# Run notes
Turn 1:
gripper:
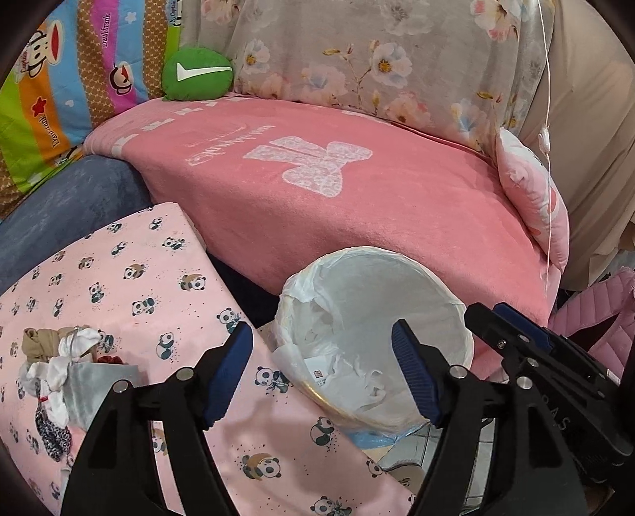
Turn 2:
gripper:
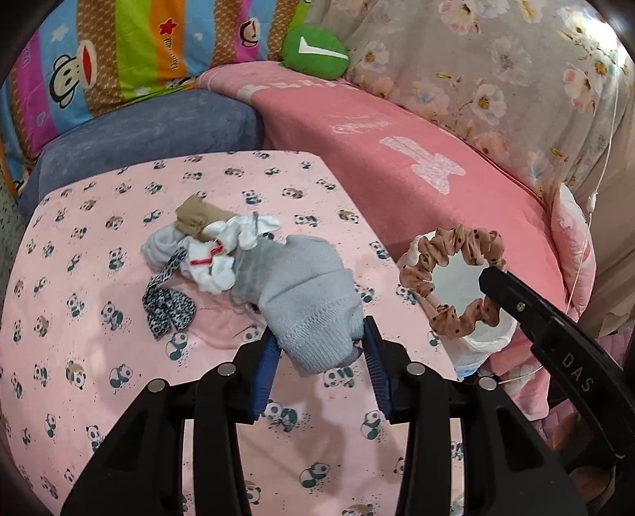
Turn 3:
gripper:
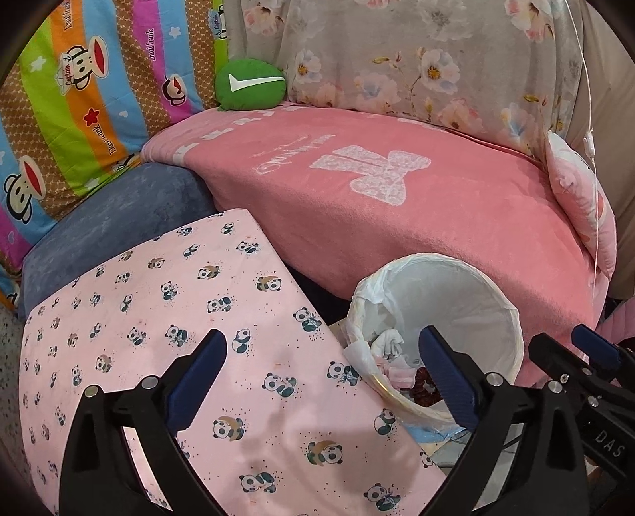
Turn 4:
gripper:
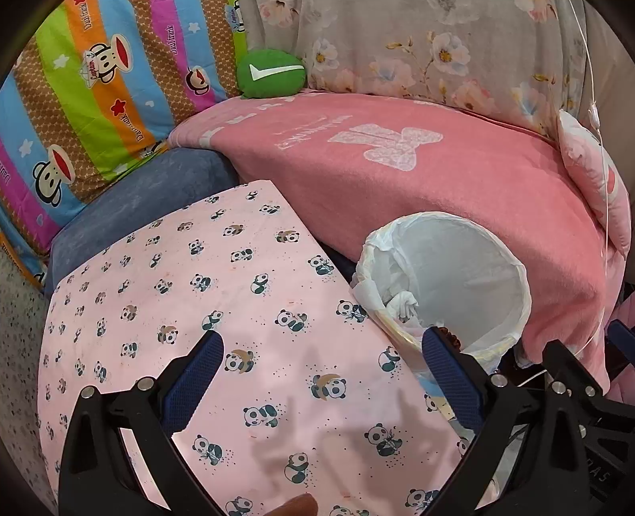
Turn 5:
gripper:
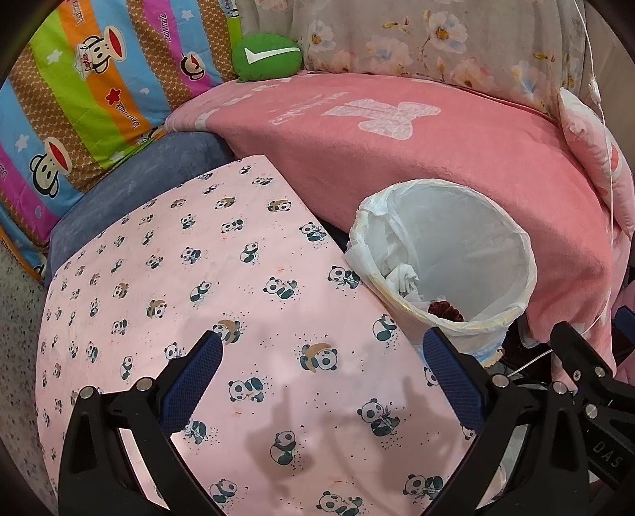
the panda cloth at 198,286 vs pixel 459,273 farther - pixel 459,273
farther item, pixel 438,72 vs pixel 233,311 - pixel 438,72
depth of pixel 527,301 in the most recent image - 19.2 cm
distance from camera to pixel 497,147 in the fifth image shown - 35.5 cm
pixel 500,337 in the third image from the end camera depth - 27.4 cm
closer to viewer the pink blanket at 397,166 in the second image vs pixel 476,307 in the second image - pixel 476,307 in the second image
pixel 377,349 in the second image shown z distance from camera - 8.9 cm
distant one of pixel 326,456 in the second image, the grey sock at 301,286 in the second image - pixel 326,456 in the second image
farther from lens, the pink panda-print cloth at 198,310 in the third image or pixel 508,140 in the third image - pixel 508,140 in the third image
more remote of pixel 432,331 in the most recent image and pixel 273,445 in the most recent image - pixel 273,445 in the most recent image
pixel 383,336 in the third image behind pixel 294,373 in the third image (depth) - 18.8 cm
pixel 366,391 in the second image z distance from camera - 22.9 cm
